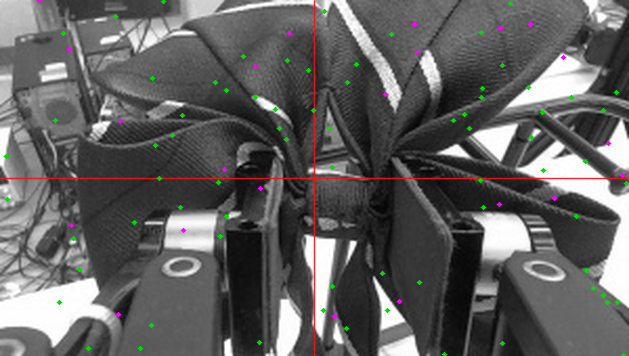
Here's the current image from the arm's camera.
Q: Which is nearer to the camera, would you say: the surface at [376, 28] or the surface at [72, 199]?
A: The surface at [376, 28]
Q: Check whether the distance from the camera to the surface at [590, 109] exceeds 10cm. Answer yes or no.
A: Yes
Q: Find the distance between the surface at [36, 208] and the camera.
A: 131.5cm
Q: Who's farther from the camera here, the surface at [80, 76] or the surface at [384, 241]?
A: The surface at [80, 76]
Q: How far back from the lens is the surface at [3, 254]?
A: 118.6cm
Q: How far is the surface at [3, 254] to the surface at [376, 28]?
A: 140.7cm
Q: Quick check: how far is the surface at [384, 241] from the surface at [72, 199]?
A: 143.5cm
